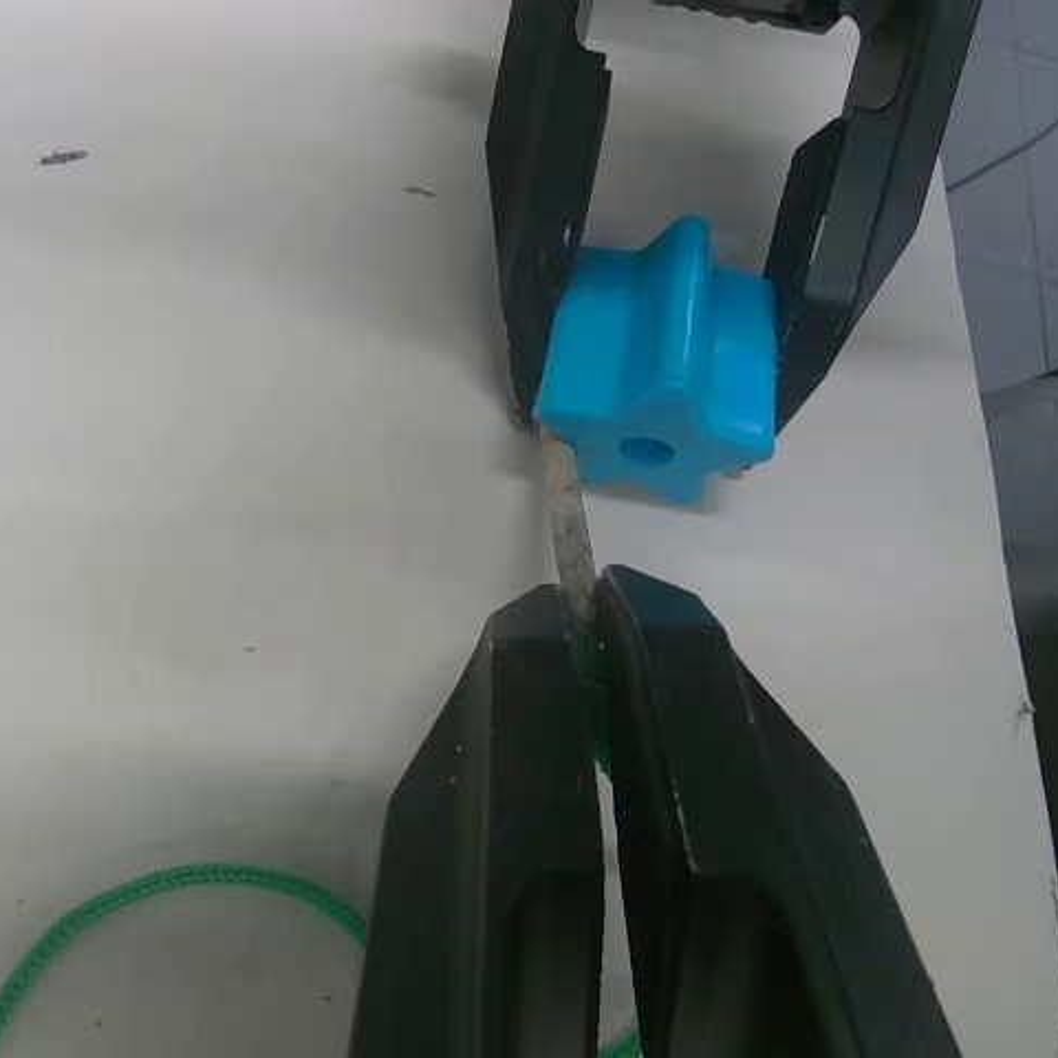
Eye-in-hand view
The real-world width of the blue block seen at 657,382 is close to 3.2 centimetres.
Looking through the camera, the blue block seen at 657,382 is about 11.2 centimetres away.
